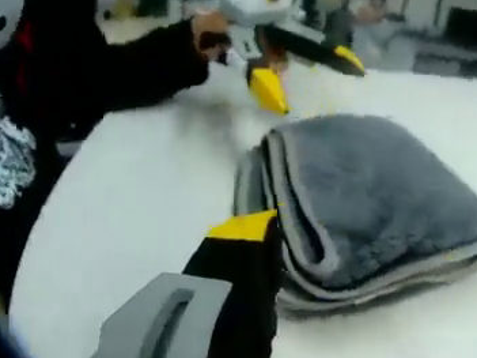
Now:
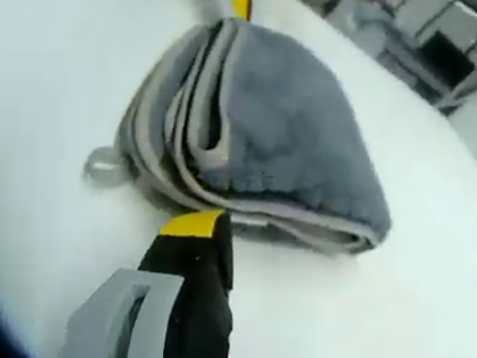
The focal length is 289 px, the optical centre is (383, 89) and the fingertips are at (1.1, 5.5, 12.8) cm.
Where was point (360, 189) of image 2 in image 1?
[464, 211]
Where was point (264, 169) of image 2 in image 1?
[373, 249]
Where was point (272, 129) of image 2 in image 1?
[363, 209]
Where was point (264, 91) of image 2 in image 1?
[337, 179]
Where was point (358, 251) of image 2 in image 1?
out of view
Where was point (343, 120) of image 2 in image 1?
[419, 157]
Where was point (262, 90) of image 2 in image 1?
[335, 179]
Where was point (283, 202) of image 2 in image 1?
[404, 264]
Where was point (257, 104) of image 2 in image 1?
[338, 194]
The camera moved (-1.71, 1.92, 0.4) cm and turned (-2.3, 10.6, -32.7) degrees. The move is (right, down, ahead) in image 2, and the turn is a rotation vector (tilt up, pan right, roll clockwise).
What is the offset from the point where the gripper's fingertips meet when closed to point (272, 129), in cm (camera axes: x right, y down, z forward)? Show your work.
Match in image 1: (363, 209)
Lens distortion: too large to triangulate
Depth: about 16.3 cm
Right of the camera: about -6.7 cm
Down from the camera: about 2.4 cm
From the fingertips = (right, down, depth) - fingertips = (-6.7, 2.4, 16.3) - (1.1, 5.5, 12.8) = (-7.8, -3.1, 3.5) cm
Would closing now pinch that exact spot? no
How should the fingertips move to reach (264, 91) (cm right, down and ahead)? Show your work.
Match in image 1: (337, 179)
Lens distortion: too large to triangulate
Depth: about 18.4 cm
Right of the camera: about -8.1 cm
Down from the camera: about 0.2 cm
From the fingertips = (right, down, depth) - fingertips = (-8.1, 0.2, 18.4) - (1.1, 5.5, 12.8) = (-9.2, -5.3, 5.6) cm
Would closing now pinch that exact spot? no
